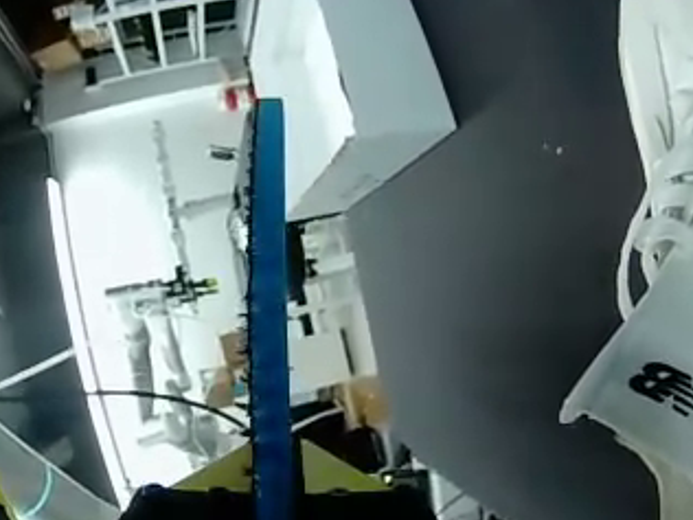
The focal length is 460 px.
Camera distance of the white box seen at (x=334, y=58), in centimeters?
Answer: Approximately 38 centimeters.
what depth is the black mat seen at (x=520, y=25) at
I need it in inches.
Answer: Approximately 11 inches.
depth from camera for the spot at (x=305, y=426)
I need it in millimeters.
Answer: Approximately 4177 millimeters.
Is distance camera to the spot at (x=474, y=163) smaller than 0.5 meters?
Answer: Yep.
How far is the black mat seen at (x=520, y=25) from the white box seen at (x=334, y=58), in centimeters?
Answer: Approximately 16 centimeters.
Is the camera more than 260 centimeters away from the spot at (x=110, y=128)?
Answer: Yep.
